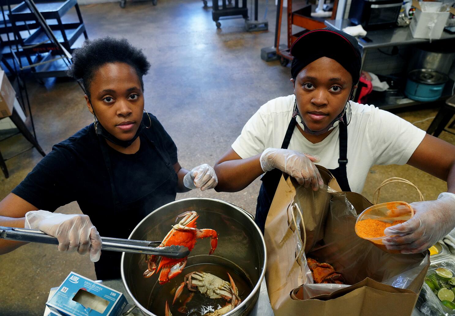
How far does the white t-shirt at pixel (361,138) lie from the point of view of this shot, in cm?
approximately 96 cm
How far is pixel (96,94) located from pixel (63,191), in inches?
approximately 10 in
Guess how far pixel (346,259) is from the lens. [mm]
approximately 800 mm
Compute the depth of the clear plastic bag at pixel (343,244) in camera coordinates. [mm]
approximately 797 mm
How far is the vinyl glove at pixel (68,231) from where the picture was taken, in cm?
approximately 69 cm
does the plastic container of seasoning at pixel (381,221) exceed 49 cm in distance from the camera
yep
